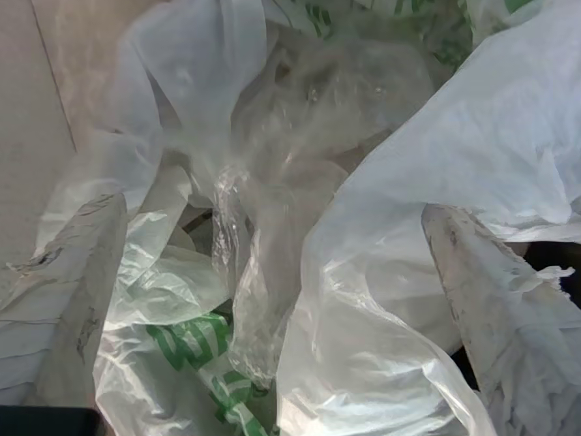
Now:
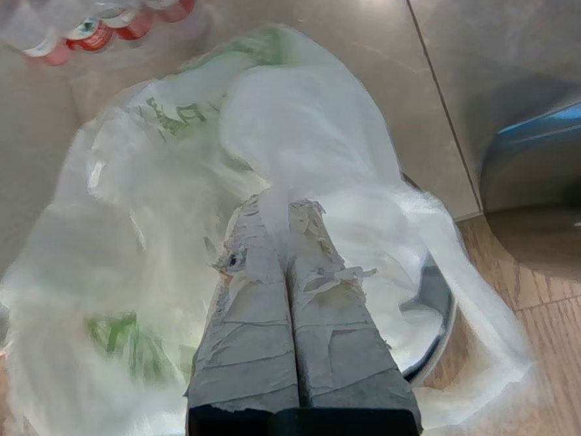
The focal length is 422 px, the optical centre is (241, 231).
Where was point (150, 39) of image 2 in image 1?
out of view
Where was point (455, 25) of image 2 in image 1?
out of view
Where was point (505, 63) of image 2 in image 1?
out of view
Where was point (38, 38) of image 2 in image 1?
out of view
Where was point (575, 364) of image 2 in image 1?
out of view
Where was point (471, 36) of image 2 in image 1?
out of view
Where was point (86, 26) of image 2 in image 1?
out of view
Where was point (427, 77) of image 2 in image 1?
out of view
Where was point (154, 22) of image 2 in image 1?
out of view
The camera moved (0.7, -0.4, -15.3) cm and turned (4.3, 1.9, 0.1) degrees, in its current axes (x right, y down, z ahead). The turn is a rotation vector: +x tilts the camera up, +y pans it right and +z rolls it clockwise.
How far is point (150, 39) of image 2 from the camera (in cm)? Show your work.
Same point in image 1: out of view, so can't triangulate
Depth ≈ 61.1 cm
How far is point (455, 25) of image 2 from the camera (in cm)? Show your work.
Same point in image 1: out of view, so can't triangulate
Depth ≈ 55.2 cm
